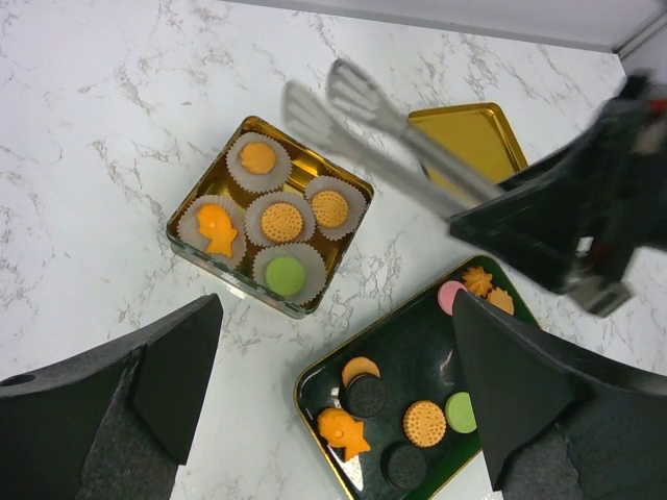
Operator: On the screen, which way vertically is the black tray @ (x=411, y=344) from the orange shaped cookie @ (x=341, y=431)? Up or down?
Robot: Up
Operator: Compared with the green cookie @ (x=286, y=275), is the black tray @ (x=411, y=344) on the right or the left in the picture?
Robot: Right
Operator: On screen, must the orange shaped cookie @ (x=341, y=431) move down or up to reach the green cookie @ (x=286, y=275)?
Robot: Up
